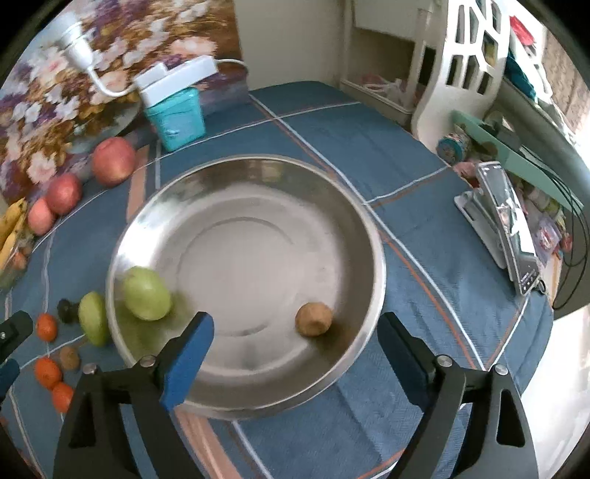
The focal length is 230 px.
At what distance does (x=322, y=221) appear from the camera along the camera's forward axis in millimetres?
202

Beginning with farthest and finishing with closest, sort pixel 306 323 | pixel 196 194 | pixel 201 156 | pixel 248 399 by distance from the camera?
pixel 201 156 > pixel 196 194 > pixel 306 323 > pixel 248 399

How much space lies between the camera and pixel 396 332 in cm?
8.6

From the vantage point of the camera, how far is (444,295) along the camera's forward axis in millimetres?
170

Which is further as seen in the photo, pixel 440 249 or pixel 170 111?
pixel 170 111

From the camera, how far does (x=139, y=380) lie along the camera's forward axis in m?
0.055

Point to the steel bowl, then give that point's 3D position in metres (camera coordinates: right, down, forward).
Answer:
(368,236), at (0.056, -0.013, 0.164)

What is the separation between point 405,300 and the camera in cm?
17.0

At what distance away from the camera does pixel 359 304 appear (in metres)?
0.149

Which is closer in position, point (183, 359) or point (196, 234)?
point (183, 359)

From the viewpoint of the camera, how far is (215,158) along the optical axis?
262 mm

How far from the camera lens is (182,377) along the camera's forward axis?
2.71 inches

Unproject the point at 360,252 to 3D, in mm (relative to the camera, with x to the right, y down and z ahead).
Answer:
(51, -1, 170)

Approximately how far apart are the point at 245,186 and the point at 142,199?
0.133 metres

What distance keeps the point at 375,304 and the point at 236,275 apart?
113 mm

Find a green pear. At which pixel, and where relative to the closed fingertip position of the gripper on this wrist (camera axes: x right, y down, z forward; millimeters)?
(147, 294), offset (-105, -7, 5)

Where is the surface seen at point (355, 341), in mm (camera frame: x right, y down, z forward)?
(37, 54, 126)

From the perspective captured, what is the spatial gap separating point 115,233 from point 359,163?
308mm

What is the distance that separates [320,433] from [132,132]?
47.8 centimetres
